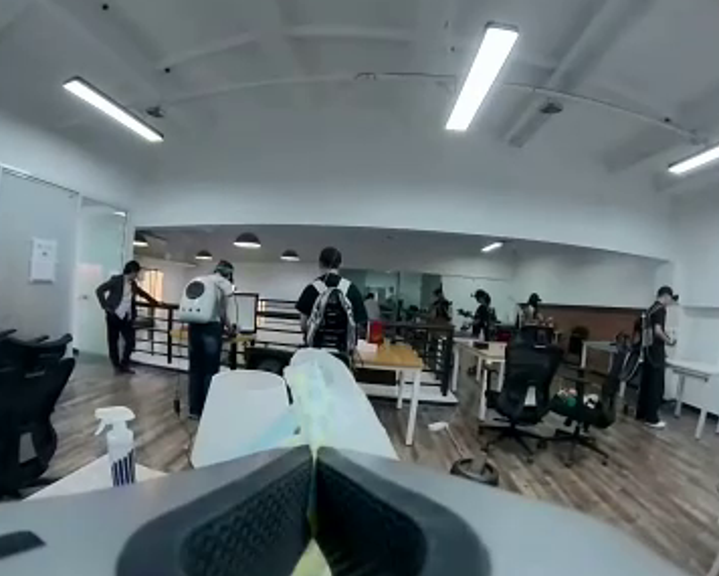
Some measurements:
1. From where this photo was taken, how far away is the surface at (396,158)?
12.4ft.
2. Judging from the image, how far is the surface at (215,431) from the surface at (73,435)?
8.5ft.
3. What's the distance between the surface at (190,136) and the surface at (451,389)?
17.2ft.
4. Find the depth of the surface at (491,407).
8.3ft.
